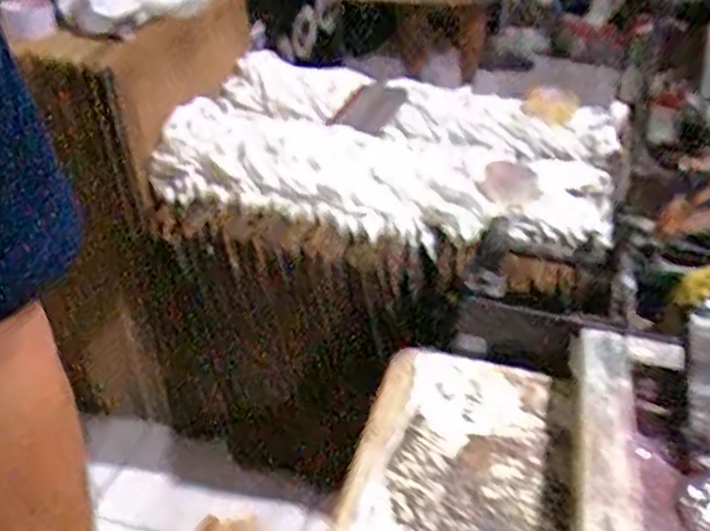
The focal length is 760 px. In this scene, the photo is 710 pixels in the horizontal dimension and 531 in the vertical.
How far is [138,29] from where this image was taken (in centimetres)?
127.2

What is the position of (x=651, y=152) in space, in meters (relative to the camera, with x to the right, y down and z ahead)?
(0.862, -0.330, 2.196)

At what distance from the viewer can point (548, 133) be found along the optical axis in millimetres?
1420

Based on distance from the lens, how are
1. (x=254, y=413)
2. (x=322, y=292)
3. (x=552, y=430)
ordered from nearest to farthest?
(x=552, y=430) < (x=322, y=292) < (x=254, y=413)

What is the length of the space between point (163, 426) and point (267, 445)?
0.291 metres

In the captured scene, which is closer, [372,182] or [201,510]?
[372,182]

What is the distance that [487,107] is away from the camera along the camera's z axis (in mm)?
1675

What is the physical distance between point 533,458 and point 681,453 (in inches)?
4.12

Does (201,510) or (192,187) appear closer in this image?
(192,187)

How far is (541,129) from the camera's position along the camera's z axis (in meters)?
1.440

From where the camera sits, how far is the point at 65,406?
1.391ft

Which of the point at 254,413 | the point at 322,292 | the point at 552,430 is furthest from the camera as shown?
the point at 254,413

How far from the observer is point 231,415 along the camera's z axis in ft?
4.573

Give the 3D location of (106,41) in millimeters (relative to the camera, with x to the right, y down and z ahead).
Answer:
(-417, -377, 1269)

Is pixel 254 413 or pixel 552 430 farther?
pixel 254 413

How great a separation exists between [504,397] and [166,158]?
85.4 centimetres

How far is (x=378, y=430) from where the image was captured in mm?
591

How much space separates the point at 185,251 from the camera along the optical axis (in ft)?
4.190

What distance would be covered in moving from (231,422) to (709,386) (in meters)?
1.009

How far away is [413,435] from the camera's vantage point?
1.930ft

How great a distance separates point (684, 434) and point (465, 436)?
16.0 centimetres

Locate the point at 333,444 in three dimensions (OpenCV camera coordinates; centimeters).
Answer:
(-3.7, 31.0, 131.2)

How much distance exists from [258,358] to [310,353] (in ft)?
0.365
